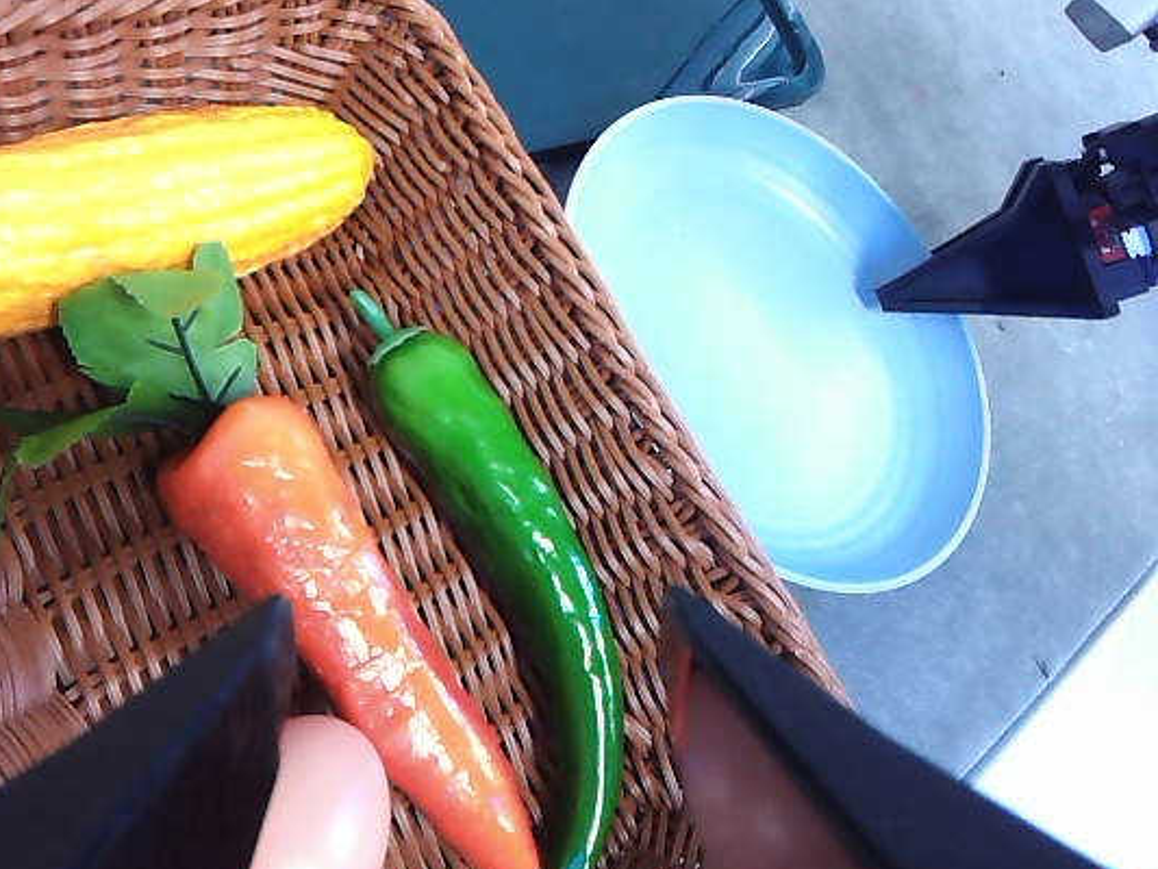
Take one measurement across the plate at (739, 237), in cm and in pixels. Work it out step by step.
Actual size ~ 20.5 cm
Opposite edges: (667, 98), (940, 563)
Size in pixels = sqrt((940 - 667)**2 + (563 - 98)**2) = 539 px
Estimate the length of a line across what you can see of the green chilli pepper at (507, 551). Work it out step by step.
Actual size ~ 14.3 cm
Opposite edges: (433, 333), (605, 837)
Size in pixels = sqrt((605 - 433)**2 + (837 - 333)**2) = 533 px
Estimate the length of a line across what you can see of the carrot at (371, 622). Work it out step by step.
Actual size ~ 12.5 cm
Opposite edges: (209, 430), (523, 803)
Size in pixels = sqrt((523 - 209)**2 + (803 - 430)**2) = 488 px
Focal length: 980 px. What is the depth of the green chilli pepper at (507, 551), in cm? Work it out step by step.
Depth = focal length * actual size / size in pixels = 980 * 14.3 / 533 = 26.3 cm
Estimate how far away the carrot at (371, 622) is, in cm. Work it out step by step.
Depth = focal length * actual size / size in pixels = 980 * 12.5 / 488 = 25.1 cm
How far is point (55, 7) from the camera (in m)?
0.24
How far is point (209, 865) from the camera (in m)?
0.09
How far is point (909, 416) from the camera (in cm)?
41.3
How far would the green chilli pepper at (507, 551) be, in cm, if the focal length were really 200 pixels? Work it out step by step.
Depth = focal length * actual size / size in pixels = 200 * 14.3 / 533 = 5.4 cm
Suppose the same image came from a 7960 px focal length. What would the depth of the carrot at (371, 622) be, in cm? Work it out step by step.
Depth = focal length * actual size / size in pixels = 7960 * 12.5 / 488 = 203.9 cm
